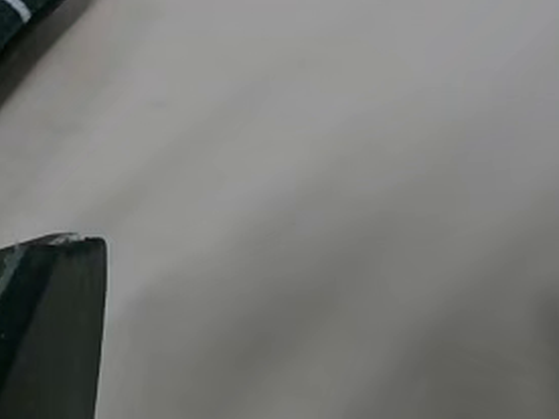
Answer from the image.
1. Given 200 millimetres, is the spot at (343, 300) nearer the camera than that? Reply YES or NO.
YES
2. Estimate the real-world distance between the spot at (140, 207) and the spot at (17, 158). Answer in mm.
27
3. please estimate depth for the spot at (17, 158)
Answer in mm.
156
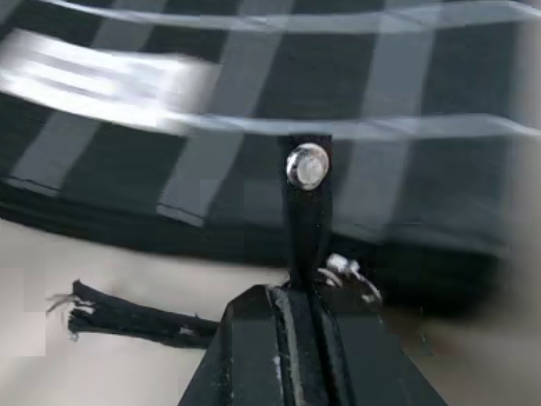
4. Given 290 millimetres, is the spot at (133, 210) nearer the camera than that? Reply YES or NO.
YES
5. Estimate the real-world distance between the spot at (86, 330) and the spot at (17, 361). Answer in mm.
17
6. please estimate depth for the spot at (86, 330)
Answer in mm.
115
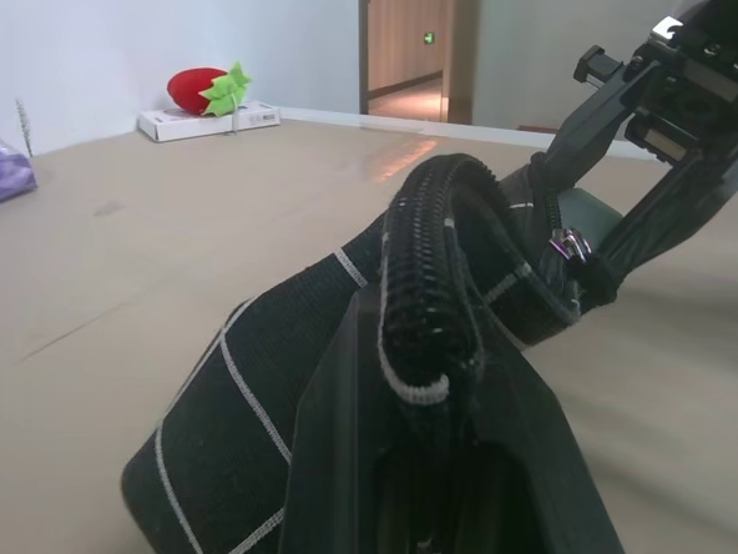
7. Given 900 millimetres, is the spot at (20, 159) nearer the camera than that? Reply YES or NO.
YES
8. Estimate the real-world distance between the spot at (499, 246) and the spot at (630, 414). Answer in mm.
145
9. please estimate depth for the spot at (438, 544)
Answer in mm.
65
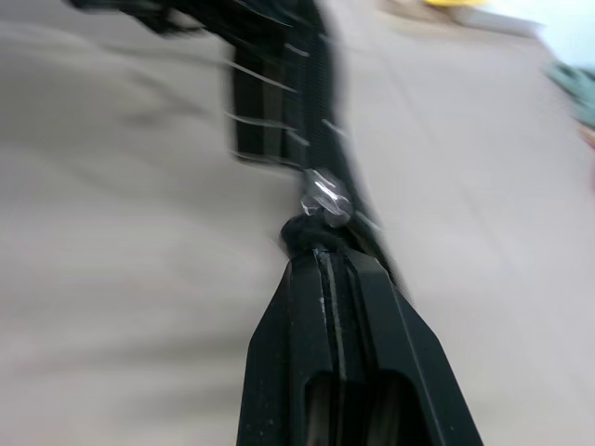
10. Given 200 millimetres, is the spot at (329, 245) nearer the camera than that? Reply YES or NO.
YES
11. Estimate the real-world distance between the spot at (301, 63) and the spot at (146, 92). Answer in mm.
181
12. please estimate depth for the spot at (146, 92)
Answer in mm.
255
